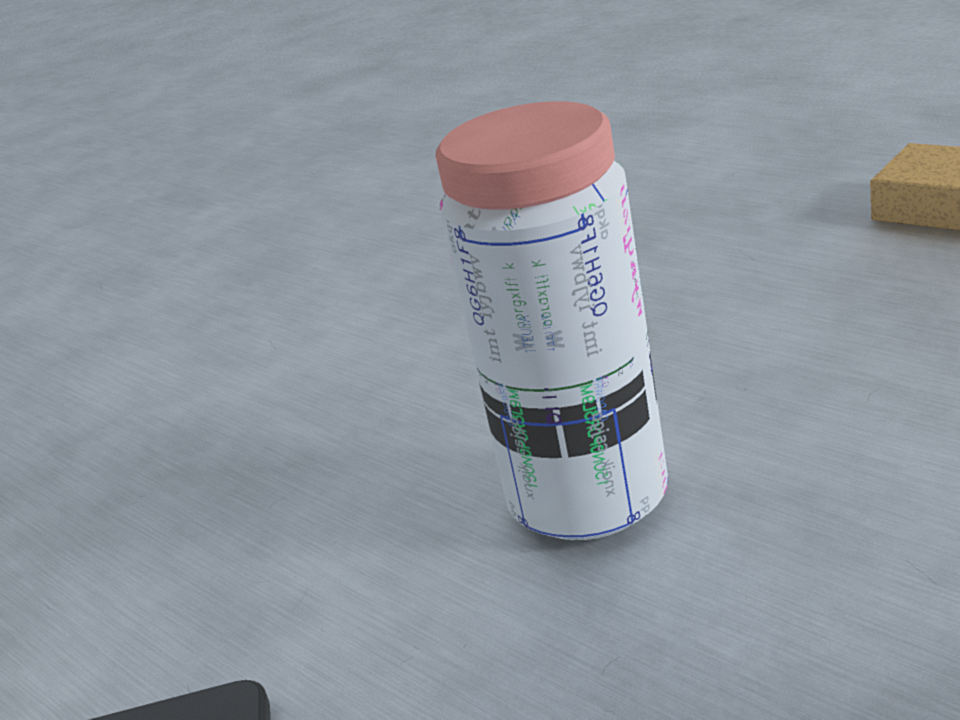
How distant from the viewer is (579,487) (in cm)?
41.5

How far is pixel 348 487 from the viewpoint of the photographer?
1.615 feet

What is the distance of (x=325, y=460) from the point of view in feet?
1.683

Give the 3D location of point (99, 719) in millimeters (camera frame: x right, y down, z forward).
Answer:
(-124, 117, 391)

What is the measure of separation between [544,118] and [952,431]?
19.7cm

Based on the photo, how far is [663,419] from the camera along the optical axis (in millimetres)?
491

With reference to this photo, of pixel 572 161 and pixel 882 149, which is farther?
pixel 882 149

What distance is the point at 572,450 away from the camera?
407 millimetres

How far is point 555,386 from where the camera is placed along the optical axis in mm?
395

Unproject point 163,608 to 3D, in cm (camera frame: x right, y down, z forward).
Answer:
(-11.8, 9.3, 44.7)

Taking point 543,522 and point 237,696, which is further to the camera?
point 543,522

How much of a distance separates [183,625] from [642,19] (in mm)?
722

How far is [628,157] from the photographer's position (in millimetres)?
743

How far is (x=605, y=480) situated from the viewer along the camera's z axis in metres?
0.415

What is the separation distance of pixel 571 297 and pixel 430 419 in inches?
6.36

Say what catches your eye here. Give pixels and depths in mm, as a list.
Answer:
- jar (555, 315): 381 mm

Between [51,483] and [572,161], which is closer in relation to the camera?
[572,161]

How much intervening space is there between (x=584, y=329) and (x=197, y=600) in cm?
18.2
